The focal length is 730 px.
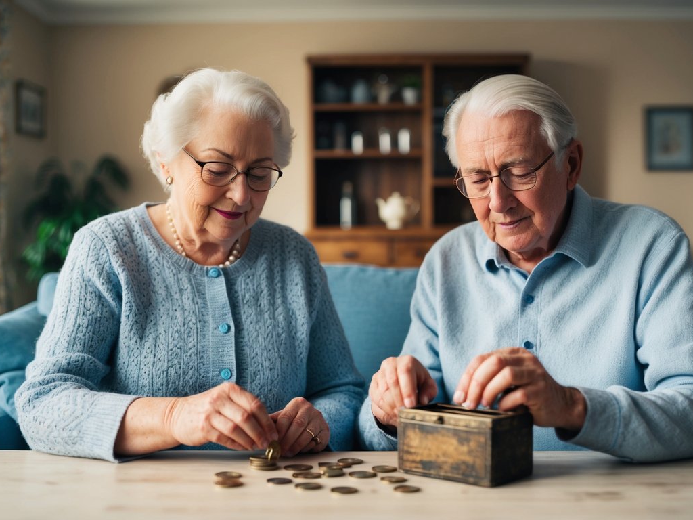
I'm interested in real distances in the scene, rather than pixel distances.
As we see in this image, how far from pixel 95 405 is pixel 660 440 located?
876mm

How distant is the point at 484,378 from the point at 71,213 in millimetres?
4663

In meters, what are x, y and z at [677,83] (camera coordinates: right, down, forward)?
(2.67, -1.42, 5.90)

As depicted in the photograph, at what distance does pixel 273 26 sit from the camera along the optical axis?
231 inches

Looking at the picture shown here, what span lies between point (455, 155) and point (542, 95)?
22 centimetres

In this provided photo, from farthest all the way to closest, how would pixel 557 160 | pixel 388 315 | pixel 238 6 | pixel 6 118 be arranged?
pixel 238 6
pixel 6 118
pixel 388 315
pixel 557 160

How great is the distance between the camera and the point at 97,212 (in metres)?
5.19

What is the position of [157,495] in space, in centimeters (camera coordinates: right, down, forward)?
(-24, 30, 95)

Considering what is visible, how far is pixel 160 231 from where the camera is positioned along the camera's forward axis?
5.12 ft

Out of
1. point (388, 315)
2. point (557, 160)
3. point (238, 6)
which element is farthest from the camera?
point (238, 6)

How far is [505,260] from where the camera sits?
153 centimetres

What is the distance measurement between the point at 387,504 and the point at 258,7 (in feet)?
17.8

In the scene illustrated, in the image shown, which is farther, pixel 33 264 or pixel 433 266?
pixel 33 264

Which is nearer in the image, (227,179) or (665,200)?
(227,179)

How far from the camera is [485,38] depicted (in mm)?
5821

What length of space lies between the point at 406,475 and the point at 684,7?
5880 mm

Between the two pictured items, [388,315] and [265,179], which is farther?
[388,315]

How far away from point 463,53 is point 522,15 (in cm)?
54

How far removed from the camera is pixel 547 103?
137 cm

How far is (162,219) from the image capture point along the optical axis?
5.19 ft

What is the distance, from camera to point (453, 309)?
156 cm

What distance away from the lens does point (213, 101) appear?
4.81ft

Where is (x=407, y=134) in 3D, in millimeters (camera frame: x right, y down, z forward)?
(477, -987, 5758)
